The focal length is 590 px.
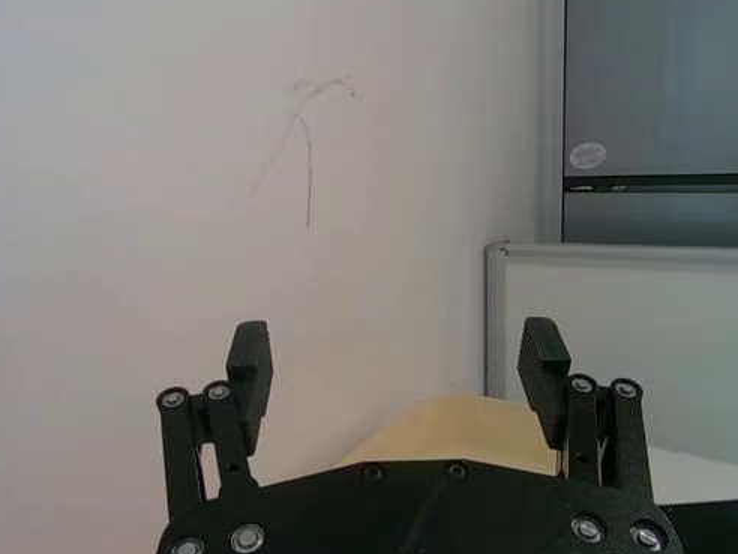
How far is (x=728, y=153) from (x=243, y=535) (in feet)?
3.52

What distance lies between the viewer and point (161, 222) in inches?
17.87

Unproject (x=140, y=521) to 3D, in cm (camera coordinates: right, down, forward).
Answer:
(-17.6, 18.9, 45.7)

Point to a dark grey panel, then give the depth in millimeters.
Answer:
(720, 57), 940 millimeters

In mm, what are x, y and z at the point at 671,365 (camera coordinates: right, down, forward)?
(434, 127, 828)

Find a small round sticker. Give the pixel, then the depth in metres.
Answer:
(588, 153), 1.077 metres

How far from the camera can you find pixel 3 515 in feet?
1.23

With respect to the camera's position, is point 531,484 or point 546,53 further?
point 546,53

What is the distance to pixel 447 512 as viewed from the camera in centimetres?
10.8

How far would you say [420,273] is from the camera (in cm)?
78.6

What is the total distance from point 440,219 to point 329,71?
287 mm

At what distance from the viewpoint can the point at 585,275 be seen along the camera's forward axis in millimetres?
871

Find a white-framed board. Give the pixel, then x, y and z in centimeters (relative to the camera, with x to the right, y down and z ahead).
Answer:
(660, 343), at (42.0, 9.5, 83.1)

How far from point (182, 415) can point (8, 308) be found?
0.28 meters

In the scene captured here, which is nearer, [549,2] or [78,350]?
[78,350]

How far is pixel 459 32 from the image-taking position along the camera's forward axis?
0.82 m

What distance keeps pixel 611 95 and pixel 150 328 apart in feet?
3.00

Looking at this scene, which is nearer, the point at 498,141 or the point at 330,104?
the point at 330,104

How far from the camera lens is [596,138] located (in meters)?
1.07

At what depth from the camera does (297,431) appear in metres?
0.60
